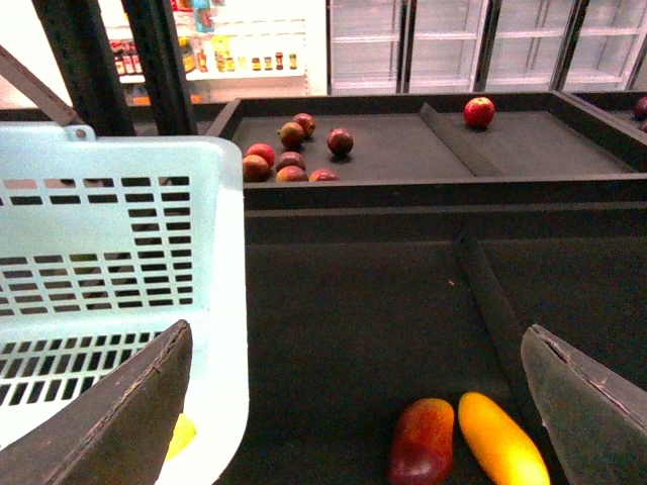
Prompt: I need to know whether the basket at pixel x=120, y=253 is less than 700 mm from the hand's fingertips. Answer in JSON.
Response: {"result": true}

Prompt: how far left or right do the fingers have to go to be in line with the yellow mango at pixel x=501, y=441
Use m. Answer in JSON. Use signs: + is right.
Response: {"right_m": 0.185}

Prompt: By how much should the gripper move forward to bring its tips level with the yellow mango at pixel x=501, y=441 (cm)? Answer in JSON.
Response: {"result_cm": 19.5}

